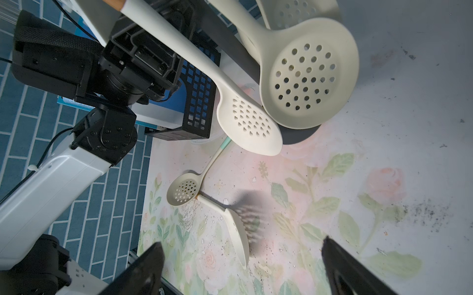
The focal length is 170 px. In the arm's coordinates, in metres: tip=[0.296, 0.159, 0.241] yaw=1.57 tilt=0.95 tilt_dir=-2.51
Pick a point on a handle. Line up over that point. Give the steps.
Handle: at (201, 198)
Spot straight below the gripper: (330, 217)
Error right in the picture: about -0.313 m
Error up in the picture: about 0.026 m
Picture right, in the arm's axes = (cos(yaw), sin(yaw)) = (cos(1.57), sin(1.57)) = (0.001, 1.000)
Picture up, in the arm's axes = (-sin(yaw), cos(yaw)) = (-1.000, 0.001)
Move = error right * picture right + error up * picture up = -0.313 * (0.001, 1.000) + 0.026 * (-1.000, 0.001) = (-0.026, -0.313) m
Target = tip + move = (0.296, 0.159) + (-0.026, -0.313) = (0.270, -0.154) m
Length of the move = sqrt((-0.026)^2 + (-0.313)^2) = 0.314 m
Already lined up (within 0.02 m)? 0.314 >= 0.02, so no
